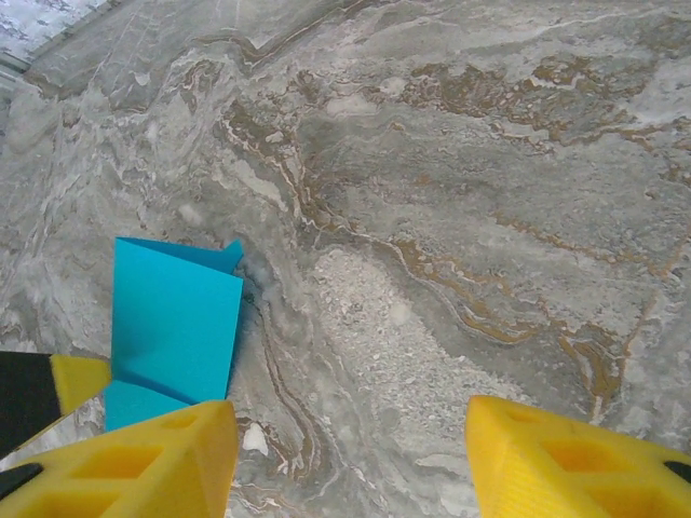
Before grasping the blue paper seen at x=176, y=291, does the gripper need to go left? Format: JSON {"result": true}
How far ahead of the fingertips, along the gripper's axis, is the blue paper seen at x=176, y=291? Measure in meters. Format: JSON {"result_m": 0.171}
